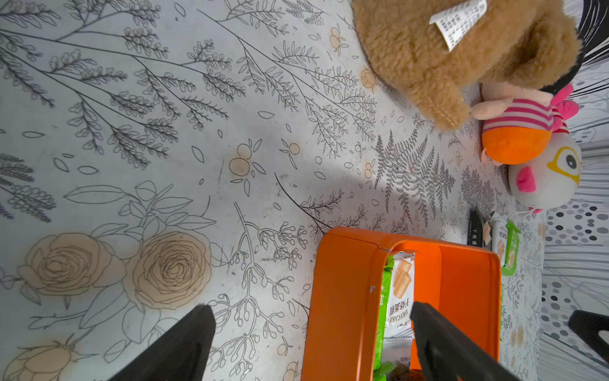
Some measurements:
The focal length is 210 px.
**Work out how far the brown teddy bear is from the camera's viewpoint. Reply in plain English.**
Maybe 159 millimeters.

**Side offset from my fingertips to the storage box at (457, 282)? Reply in plain English.**
Looks like 169 millimeters right.

**how much do we shift the wrist sideways to center the fingers on the brown teddy bear
Reply in plain English.**
Maybe 76 millimeters right.

**Depth of the storage box from the viewer? Reply in plain English.**
Roughly 242 millimeters from the viewpoint.

**In the gripper's own coordinates, how far up or down is the brown teddy bear from its approach axis? Reply in plain English.**
Shift 105 millimeters up to line up.

